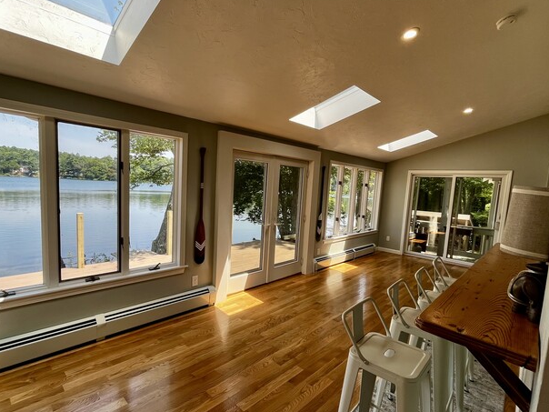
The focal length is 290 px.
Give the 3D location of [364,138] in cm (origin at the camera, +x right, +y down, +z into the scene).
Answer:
(148, -110, 487)

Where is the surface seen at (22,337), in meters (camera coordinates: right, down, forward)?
(-2.03, 1.06, 2.20)

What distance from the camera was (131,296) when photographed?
2906 mm

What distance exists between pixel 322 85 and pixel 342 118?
1.13 metres

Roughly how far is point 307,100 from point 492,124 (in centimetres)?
422

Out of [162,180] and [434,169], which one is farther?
[434,169]

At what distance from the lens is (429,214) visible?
22.3ft

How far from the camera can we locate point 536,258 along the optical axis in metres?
1.31

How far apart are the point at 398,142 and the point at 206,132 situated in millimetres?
4354

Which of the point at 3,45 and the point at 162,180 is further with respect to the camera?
the point at 162,180

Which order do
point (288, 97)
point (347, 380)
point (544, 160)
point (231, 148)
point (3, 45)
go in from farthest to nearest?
point (544, 160)
point (231, 148)
point (288, 97)
point (3, 45)
point (347, 380)

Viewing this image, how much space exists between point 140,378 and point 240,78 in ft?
8.46

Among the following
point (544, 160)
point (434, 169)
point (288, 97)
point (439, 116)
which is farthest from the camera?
point (434, 169)

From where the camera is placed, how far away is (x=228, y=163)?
3.62m

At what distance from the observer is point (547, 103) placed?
4.69 metres

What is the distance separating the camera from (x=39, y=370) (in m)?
2.15

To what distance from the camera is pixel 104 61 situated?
6.83 ft

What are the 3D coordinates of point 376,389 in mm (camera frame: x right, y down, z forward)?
(739, 1338, 2077)

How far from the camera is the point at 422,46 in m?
2.42

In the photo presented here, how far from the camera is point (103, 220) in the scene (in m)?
2.74

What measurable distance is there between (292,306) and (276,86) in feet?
8.53

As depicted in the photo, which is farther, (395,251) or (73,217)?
(395,251)

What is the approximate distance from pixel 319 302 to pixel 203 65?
3122 mm
